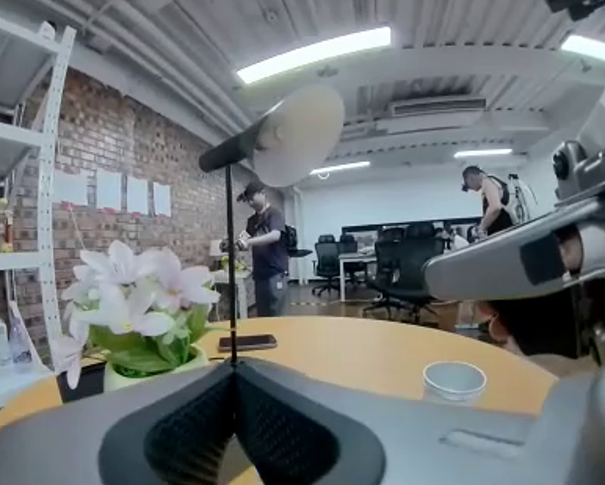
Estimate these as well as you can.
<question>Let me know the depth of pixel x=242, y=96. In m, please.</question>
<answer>about 2.478 metres</answer>
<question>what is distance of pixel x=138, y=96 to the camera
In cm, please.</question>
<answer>about 150.0 centimetres</answer>
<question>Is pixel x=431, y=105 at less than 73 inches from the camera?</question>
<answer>no</answer>
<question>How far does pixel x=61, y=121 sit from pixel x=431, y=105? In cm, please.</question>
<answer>about 392.6 centimetres</answer>
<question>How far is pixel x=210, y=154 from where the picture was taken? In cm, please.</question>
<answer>about 42.4 centimetres</answer>
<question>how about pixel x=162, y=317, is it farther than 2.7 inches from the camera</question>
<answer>yes</answer>
